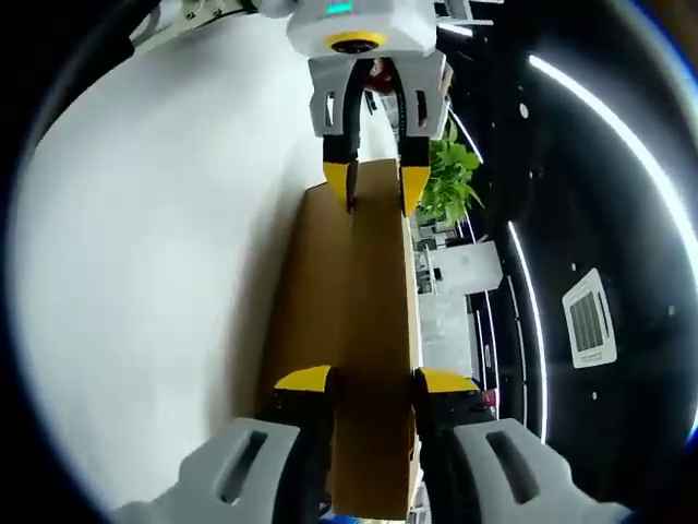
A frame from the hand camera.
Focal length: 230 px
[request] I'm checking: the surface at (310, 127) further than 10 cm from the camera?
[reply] yep
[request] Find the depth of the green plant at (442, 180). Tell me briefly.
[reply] Estimated at 68 cm.
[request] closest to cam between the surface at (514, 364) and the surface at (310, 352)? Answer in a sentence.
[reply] The surface at (310, 352) is nearer.
